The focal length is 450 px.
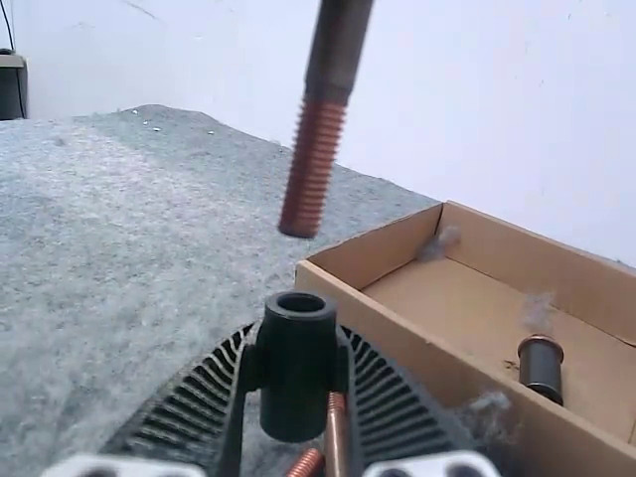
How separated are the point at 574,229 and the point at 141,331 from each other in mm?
344

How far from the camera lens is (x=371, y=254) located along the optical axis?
0.908ft

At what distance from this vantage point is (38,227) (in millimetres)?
306

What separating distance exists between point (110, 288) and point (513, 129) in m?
0.338

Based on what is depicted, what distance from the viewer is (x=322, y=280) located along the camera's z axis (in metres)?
0.207

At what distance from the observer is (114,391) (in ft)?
0.613

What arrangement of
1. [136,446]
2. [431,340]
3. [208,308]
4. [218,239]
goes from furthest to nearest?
1. [218,239]
2. [208,308]
3. [431,340]
4. [136,446]

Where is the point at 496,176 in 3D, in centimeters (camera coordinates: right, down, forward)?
(15.3, -5.7, 41.0)

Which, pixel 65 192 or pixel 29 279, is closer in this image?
pixel 29 279

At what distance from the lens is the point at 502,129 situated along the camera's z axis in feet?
1.303

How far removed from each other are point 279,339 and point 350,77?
0.216 ft

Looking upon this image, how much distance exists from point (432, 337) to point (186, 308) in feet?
0.441

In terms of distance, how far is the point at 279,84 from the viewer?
0.545 metres

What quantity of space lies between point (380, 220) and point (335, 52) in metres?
0.316

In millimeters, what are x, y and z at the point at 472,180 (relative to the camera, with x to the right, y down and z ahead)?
(136, -56, 424)

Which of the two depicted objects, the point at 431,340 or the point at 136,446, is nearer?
the point at 136,446

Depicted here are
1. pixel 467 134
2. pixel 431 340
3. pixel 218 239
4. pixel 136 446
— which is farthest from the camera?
pixel 467 134

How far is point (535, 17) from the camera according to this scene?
1.186 feet

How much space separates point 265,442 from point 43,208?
26.6 cm

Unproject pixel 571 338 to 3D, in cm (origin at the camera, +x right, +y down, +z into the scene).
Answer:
(14.1, 5.8, 26.1)

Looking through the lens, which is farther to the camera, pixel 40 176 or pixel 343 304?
pixel 40 176

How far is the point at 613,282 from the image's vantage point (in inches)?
10.48

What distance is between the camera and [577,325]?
0.902 ft
